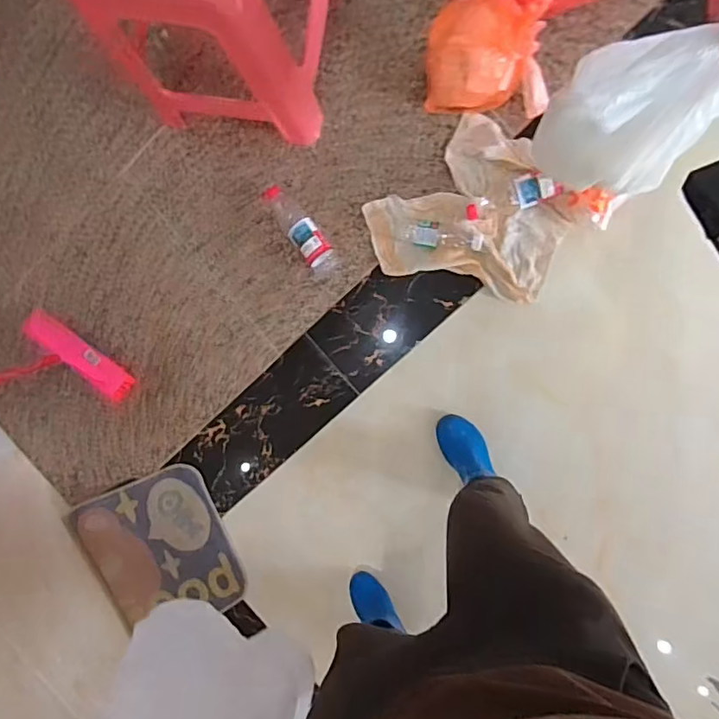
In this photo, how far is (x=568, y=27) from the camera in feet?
4.019

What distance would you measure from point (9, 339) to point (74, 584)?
63.1 cm

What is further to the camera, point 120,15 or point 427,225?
point 427,225

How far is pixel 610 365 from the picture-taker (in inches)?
50.61

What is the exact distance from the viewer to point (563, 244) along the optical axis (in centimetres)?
119.2

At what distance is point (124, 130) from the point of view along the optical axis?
1.304 metres

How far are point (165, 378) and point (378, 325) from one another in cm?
53.8

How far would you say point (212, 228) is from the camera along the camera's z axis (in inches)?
50.90

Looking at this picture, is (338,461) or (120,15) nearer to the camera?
(120,15)

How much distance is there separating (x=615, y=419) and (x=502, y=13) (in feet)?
2.927

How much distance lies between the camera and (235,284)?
1287 millimetres

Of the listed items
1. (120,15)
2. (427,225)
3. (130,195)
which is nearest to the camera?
(120,15)

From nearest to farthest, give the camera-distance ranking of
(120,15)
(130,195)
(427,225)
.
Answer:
(120,15), (427,225), (130,195)

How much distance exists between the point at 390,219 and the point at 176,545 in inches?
37.40

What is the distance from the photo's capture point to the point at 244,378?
4.270 feet

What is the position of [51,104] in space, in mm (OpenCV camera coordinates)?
(-741, -606, 1337)

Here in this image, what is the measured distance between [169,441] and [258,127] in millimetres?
772

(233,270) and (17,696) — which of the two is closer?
(17,696)

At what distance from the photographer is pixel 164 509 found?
4.347 feet

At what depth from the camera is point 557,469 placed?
4.154 ft

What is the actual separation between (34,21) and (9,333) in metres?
0.744

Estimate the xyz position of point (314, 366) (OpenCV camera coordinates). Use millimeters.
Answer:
(-107, 21, 1271)

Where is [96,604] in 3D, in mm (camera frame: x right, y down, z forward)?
(-598, 557, 1170)
